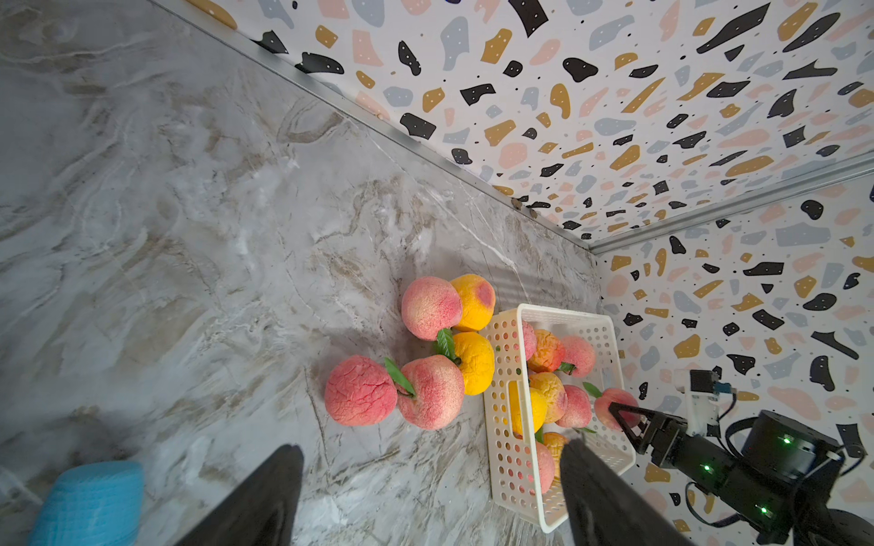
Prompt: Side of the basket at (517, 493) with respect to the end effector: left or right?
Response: right

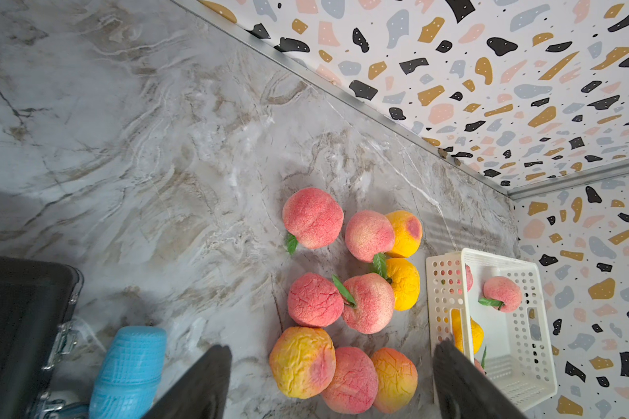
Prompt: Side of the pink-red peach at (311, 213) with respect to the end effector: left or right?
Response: left

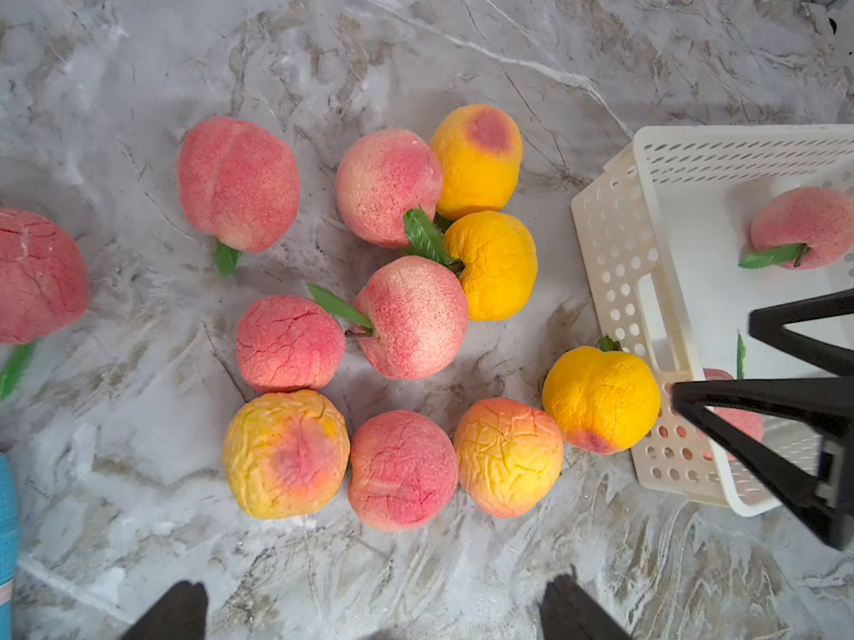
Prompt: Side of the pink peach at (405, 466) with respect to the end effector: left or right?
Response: right

